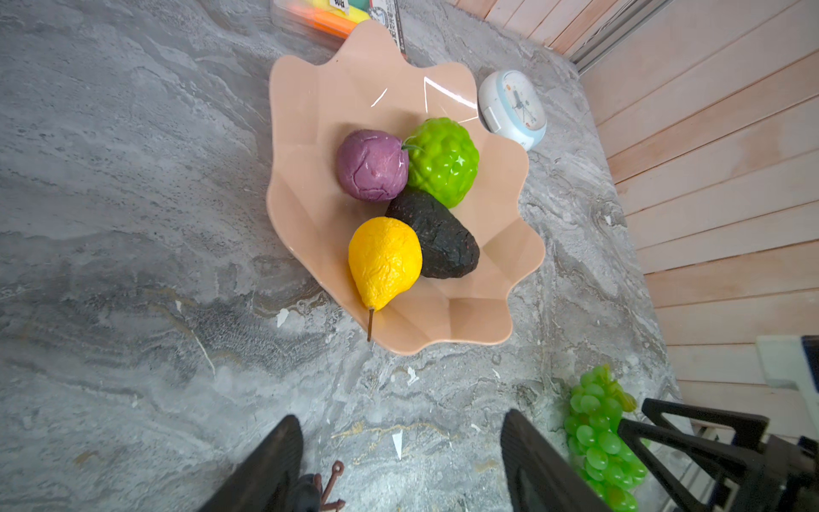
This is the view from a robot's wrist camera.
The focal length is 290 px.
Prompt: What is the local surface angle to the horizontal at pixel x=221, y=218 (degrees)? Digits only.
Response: 0

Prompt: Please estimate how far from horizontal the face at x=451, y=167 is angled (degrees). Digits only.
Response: 41

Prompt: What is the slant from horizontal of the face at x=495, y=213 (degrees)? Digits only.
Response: 42

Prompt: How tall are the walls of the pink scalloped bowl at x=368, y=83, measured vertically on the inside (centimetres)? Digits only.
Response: 5.7

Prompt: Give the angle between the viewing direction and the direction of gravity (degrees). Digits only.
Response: 35

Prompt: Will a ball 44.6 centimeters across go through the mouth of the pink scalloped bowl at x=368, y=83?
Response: no

